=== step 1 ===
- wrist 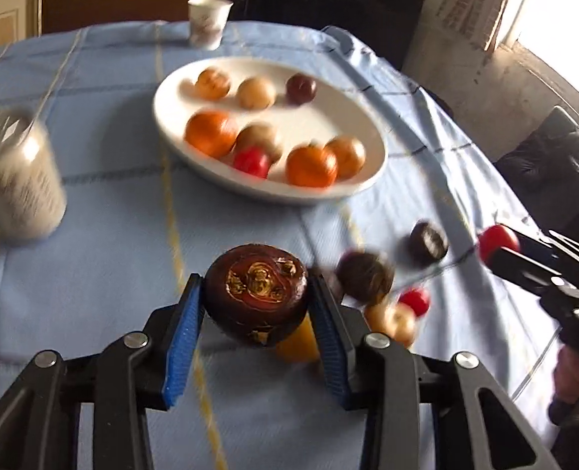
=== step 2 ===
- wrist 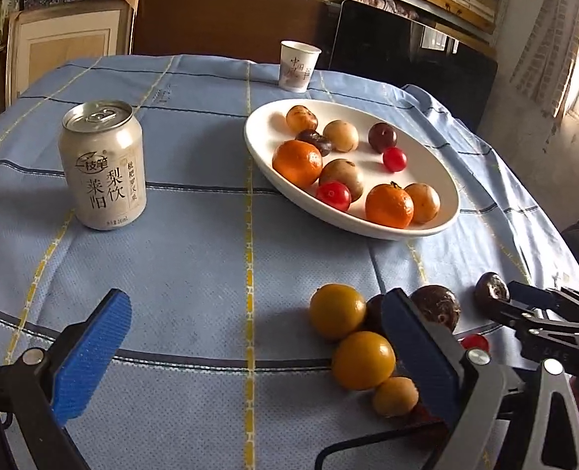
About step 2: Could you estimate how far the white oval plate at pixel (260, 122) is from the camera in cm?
Somewhere near 33.5 centimetres.

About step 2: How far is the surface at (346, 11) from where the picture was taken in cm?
I'd say 100.8 centimetres.

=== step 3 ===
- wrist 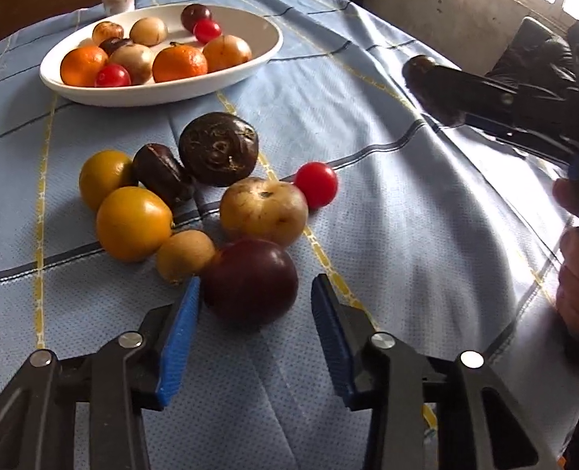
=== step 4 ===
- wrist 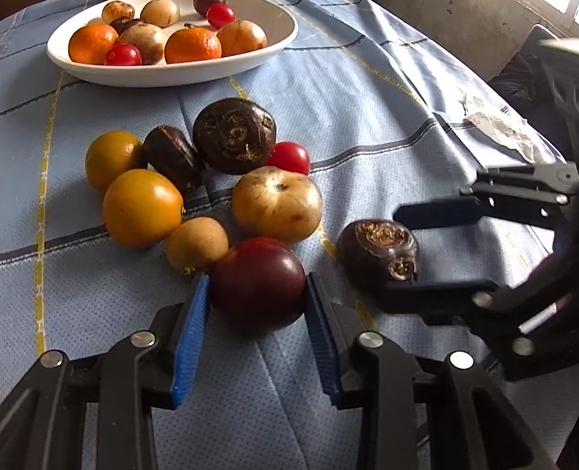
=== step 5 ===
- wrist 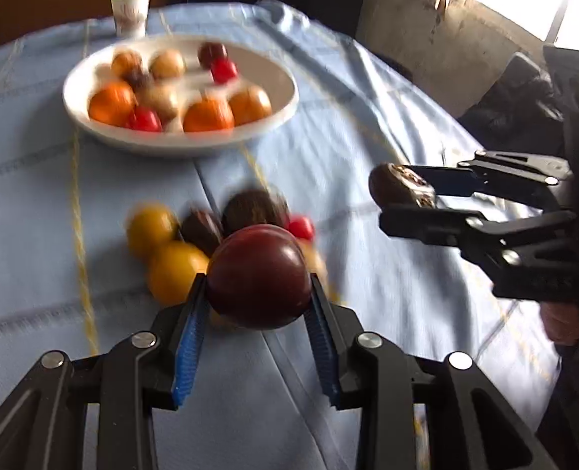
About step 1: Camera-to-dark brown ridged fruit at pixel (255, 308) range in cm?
The camera is 10.8 centimetres from the dark brown ridged fruit at pixel (255, 308).

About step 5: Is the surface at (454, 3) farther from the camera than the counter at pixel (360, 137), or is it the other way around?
The surface at (454, 3) sits farther back.

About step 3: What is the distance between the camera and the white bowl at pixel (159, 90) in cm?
About 18.4 centimetres from the camera.

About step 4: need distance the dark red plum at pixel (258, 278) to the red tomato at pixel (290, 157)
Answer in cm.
Around 8.2 centimetres.

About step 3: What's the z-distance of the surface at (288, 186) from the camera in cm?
It's about 15.8 centimetres away.

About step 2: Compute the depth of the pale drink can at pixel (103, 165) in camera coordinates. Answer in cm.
Depth: 17.2 centimetres.

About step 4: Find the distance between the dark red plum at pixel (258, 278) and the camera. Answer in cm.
The camera is 11.0 centimetres from the dark red plum at pixel (258, 278).

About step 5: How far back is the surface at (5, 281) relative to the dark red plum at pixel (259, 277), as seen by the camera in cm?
About 5.0 centimetres.

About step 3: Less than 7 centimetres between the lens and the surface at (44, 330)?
Nope.

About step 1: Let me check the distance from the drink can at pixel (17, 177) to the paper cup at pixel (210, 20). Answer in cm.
Best guess: 40.8 centimetres.

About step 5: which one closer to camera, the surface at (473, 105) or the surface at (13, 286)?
Going with the surface at (13, 286).

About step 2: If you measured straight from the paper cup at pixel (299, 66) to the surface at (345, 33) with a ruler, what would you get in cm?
Best guess: 84.2 centimetres.

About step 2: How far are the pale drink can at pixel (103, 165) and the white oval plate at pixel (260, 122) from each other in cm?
Estimated: 20.4 centimetres.

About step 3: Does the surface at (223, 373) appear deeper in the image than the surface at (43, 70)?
Nope.

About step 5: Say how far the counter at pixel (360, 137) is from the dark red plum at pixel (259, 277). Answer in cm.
It comes to 28.8 centimetres.

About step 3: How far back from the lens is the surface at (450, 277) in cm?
The camera is 16.6 centimetres from the surface at (450, 277).

